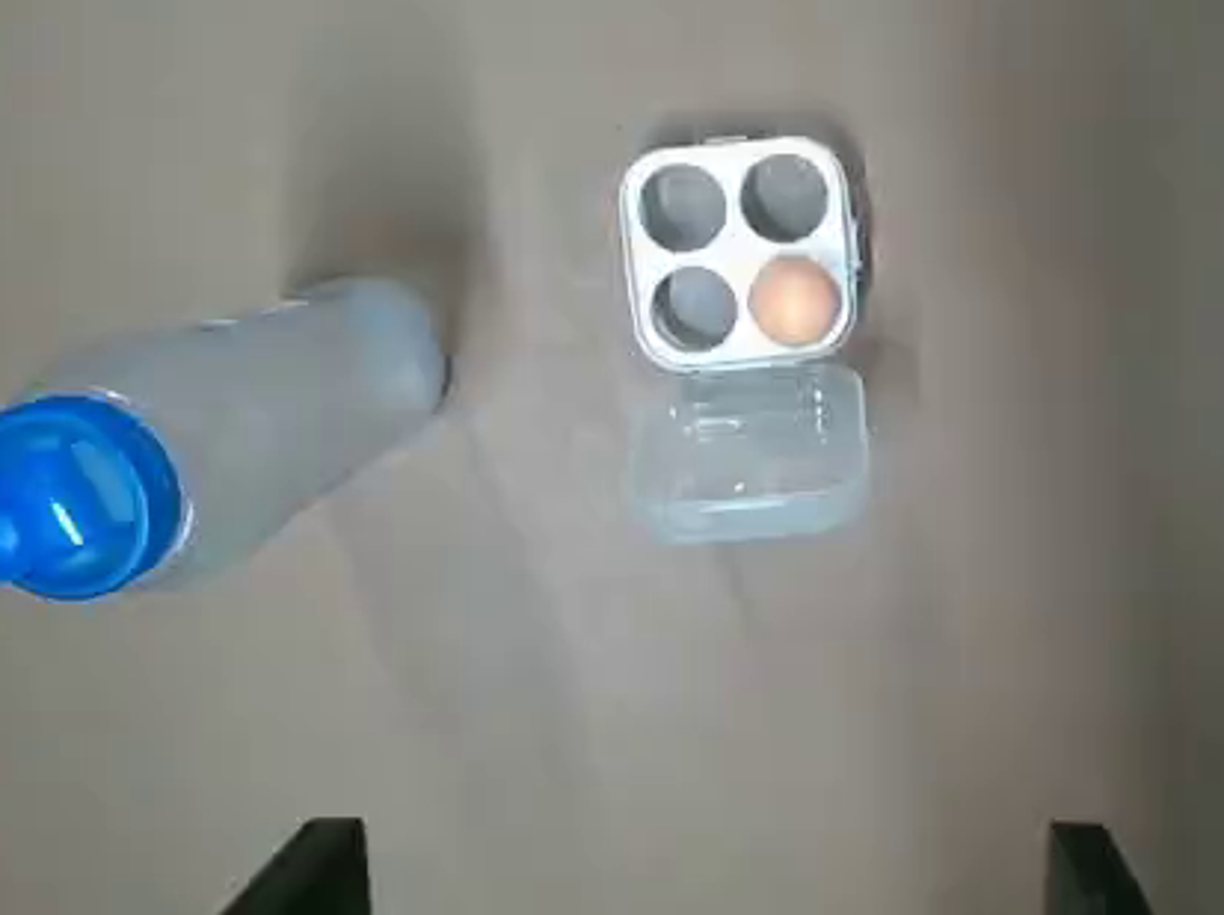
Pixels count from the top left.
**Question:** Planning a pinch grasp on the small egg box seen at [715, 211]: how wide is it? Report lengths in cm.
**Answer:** 10.7 centimeters

